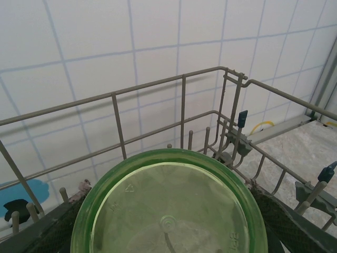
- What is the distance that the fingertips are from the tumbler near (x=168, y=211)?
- 0.9 centimetres
